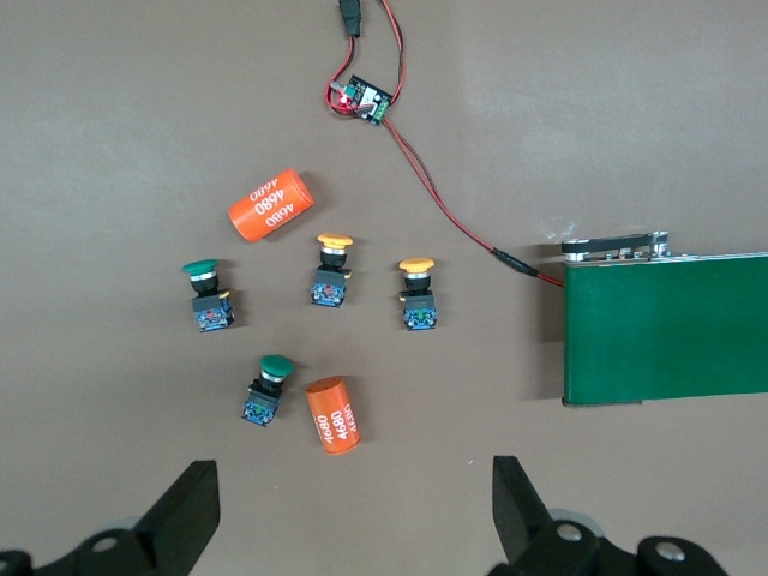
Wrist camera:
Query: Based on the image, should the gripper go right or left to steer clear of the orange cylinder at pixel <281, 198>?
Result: right
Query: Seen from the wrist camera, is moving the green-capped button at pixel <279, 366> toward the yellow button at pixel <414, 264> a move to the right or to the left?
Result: right
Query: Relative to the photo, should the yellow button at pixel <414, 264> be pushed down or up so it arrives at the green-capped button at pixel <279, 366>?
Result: down
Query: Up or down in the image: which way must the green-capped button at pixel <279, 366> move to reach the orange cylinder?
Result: up
